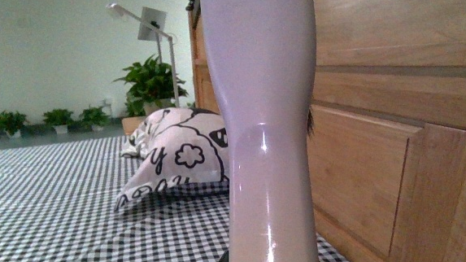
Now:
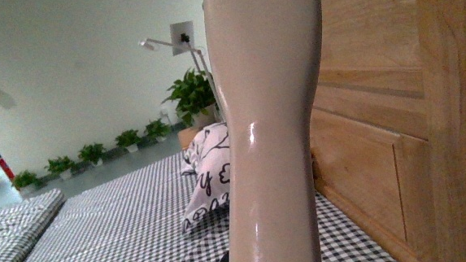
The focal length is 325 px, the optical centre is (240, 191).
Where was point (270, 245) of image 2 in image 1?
moved
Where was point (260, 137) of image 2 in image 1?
moved
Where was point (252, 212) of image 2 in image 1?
moved
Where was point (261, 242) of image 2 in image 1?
moved
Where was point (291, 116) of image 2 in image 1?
moved
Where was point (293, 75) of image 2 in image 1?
moved
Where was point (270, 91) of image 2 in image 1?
moved
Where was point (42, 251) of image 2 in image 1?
out of view
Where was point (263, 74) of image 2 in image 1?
moved
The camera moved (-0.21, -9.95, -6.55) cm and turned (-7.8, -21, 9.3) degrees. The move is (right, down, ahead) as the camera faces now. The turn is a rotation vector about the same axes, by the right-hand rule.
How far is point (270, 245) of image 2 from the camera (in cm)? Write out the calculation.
Match in image 1: it moved, so can't triangulate
Estimated depth ≈ 7.7 cm
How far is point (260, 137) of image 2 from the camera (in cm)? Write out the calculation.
Match in image 1: it moved, so can't triangulate
Estimated depth ≈ 8.8 cm
